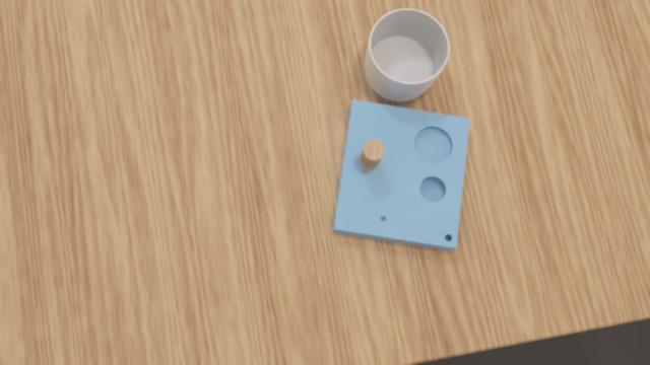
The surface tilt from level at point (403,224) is 0°.
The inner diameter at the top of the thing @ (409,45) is 7 cm.
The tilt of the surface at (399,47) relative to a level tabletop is 0°.
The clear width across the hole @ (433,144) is 4 cm.
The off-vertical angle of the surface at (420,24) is 2°.
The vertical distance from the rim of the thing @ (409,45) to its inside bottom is 5 cm.
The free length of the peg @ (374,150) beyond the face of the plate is 4 cm.
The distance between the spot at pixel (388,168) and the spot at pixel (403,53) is 13 cm.
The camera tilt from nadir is 14°.
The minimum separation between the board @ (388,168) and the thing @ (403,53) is 1 cm.
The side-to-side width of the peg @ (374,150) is 2 cm.
